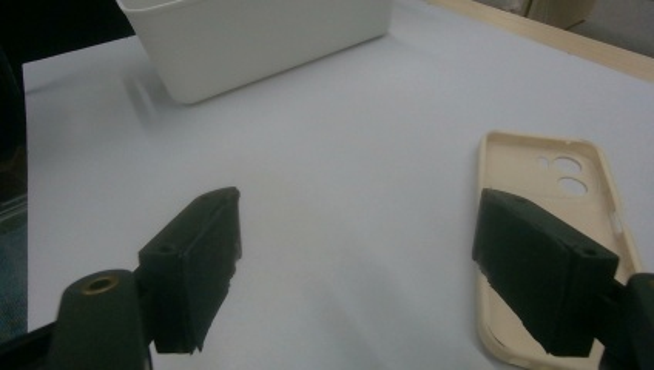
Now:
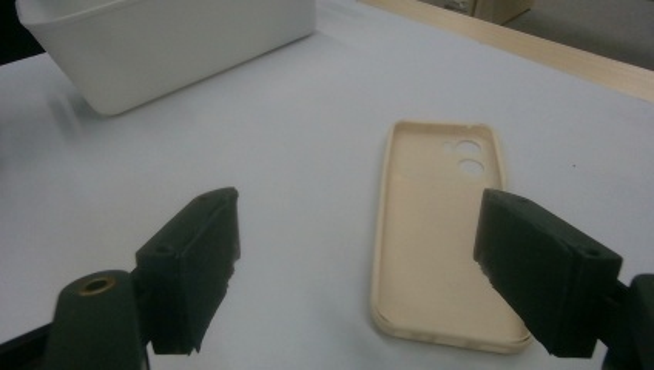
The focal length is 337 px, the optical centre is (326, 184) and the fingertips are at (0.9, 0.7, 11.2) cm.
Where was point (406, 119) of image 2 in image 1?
[499, 130]
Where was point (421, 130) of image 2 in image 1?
[514, 142]
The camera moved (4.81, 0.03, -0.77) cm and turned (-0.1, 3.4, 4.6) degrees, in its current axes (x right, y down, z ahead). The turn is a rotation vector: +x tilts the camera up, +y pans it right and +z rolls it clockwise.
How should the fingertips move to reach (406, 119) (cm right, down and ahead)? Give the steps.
In image 1: (499, 130)
Lens distortion: small
Corrected for the turn = (499, 130) rotated by (0.1, -3.4, -4.6) degrees = (470, 118)
Parallax in x = 470 - 406 = 64 px
Pixels from centre = 470 - 326 = 144 px
Depth = (focal length · move right - pixels from centre · move ahead) / parallax = (337 · 4.81 - 144 · (-0.77)) / 64 = (1620.97 - (-110.88)) / 64 = 1731.85 / 64 = 27.1 cm
Right of the camera = (x - centre x) · depth / focal length = (406 - 326) · 27.1 / 337 = 6.4 cm
Down from the camera = (y - centre y) · depth / focal length = (119 - 184) · 27.1 / 337 = -5.2 cm
Offset = (right, down, depth) - fingertips = (6.4, -5.2, 27.1) - (0.9, 0.7, 11.2) = (5.5, -5.9, 15.9) cm
Between the fingers? no
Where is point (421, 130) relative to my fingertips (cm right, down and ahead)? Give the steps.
In image 1: (514, 142)
Lens distortion: small
Corrected for the turn = (514, 142) rotated by (0.1, -3.4, -4.6) degrees = (485, 129)
Parallax in x = 485 - 421 = 64 px
Pixels from centre = 485 - 326 = 159 px
Depth = (focal length · move right - pixels from centre · move ahead) / parallax = (337 · 4.81 - 159 · (-0.77)) / 64 = (1620.97 - (-122.43)) / 64 = 1743.4 / 64 = 27.2 cm
Right of the camera = (x - centre x) · depth / focal length = (421 - 326) · 27.2 / 337 = 7.7 cm
Down from the camera = (y - centre y) · depth / focal length = (130 - 184) · 27.2 / 337 = -4.4 cm
Offset = (right, down, depth) - fingertips = (7.7, -4.4, 27.2) - (0.9, 0.7, 11.2) = (6.8, -5.1, 16.0) cm
Between the fingers? no
